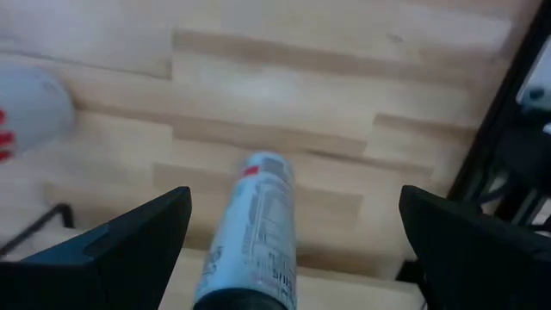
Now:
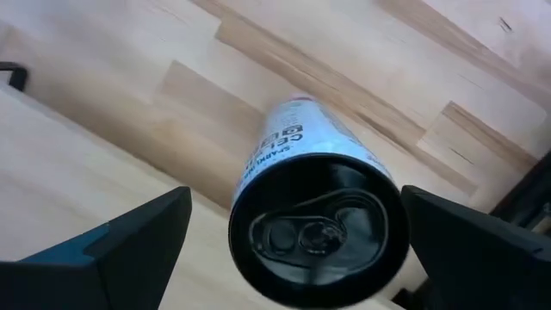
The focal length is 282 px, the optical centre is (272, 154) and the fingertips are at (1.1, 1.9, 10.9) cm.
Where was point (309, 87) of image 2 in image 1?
[259, 145]
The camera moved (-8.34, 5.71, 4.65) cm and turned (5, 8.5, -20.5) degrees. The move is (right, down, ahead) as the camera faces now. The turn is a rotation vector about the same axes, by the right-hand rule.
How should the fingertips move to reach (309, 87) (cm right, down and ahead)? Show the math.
In image 1: (259, 145)
Lens distortion: small
Corrected for the turn = (259, 145) rotated by (-5, -8.5, 20.5) degrees = (217, 158)
Shift in x = 217 - 309 = -92 px
Pixels from centre = 217 - 272 = -55 px
Depth = (focal length × move right - pixels from centre × move ahead) / shift = (282 × (-8.34) - (-55) × 4.65) / (-92) = (-2351.88 - (-255.75)) / (-92) = -2096.13 / (-92) = 22.8 cm
Right of the camera = (x - centre x) × depth / focal length = (309 - 272) × 22.8 / 282 = 3.0 cm
Down from the camera = (y - centre y) × depth / focal length = (87 - 154) × 22.8 / 282 = -5.4 cm
Offset = (right, down, depth) - fingertips = (3.0, -5.4, 22.8) - (1.1, 1.9, 10.9) = (1.9, -7.3, 11.9) cm
Is that point where the fingertips would close? no
